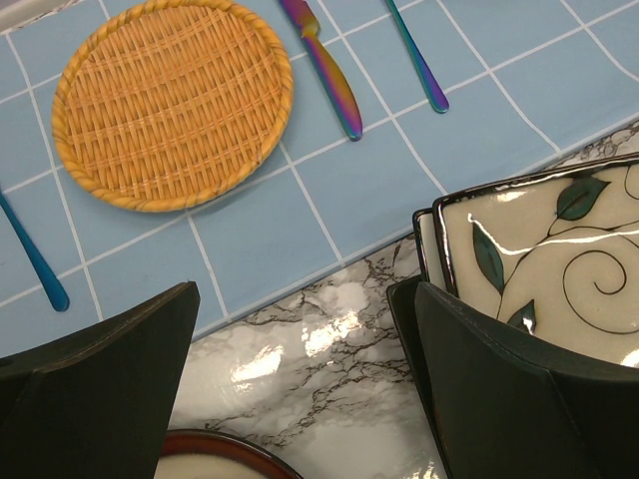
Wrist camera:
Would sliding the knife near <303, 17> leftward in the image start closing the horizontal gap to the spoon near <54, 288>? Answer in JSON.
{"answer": "yes"}
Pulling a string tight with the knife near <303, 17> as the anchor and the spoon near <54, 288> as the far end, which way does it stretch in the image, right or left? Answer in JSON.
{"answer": "left"}
